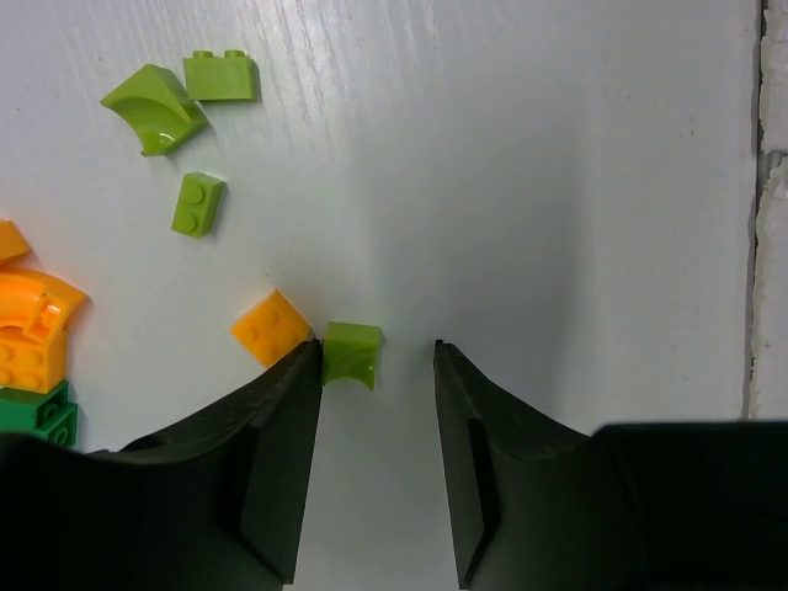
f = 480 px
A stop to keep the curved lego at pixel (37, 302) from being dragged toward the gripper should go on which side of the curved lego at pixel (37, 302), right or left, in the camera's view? Right.
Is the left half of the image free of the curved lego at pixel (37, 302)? No.
